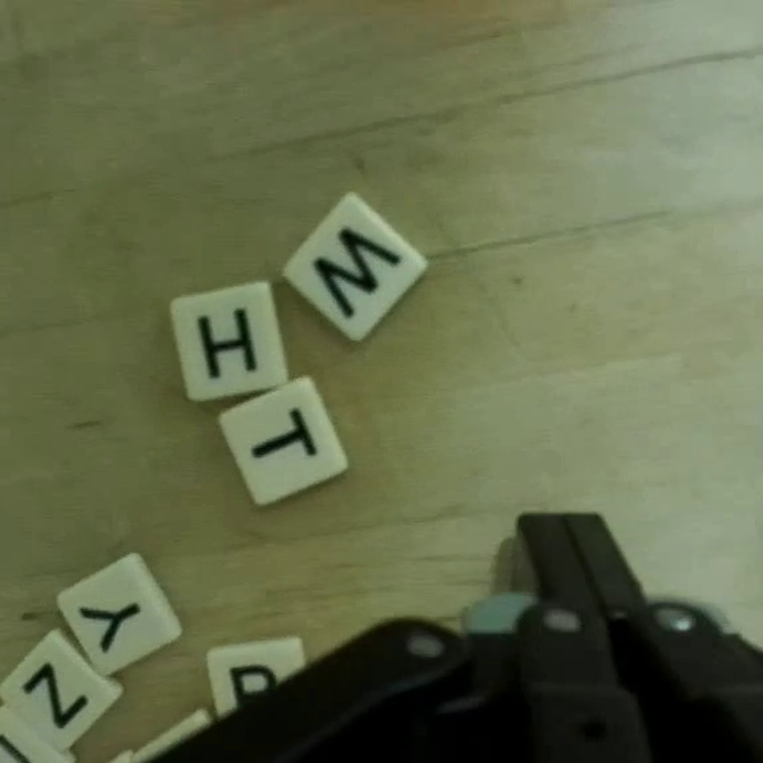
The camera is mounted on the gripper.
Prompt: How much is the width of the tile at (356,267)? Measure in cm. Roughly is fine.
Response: 2 cm

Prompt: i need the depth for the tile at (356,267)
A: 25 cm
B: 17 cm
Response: B

